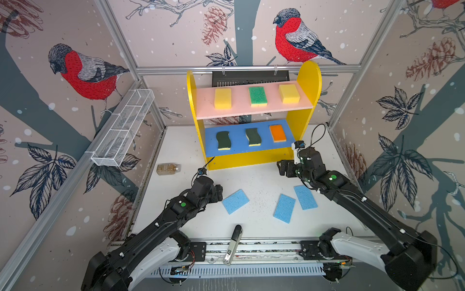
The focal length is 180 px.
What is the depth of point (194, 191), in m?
0.610
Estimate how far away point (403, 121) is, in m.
0.703
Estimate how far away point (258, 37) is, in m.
0.866
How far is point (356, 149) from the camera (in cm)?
100.7
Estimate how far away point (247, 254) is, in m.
0.745
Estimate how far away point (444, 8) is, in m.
0.560
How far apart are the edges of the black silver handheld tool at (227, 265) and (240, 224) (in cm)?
15.5
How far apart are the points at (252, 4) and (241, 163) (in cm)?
77.4
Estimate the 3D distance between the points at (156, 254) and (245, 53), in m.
0.939
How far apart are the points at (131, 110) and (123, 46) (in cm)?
29.9
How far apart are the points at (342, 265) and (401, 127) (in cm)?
60.3
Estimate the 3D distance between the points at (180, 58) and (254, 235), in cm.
94.6
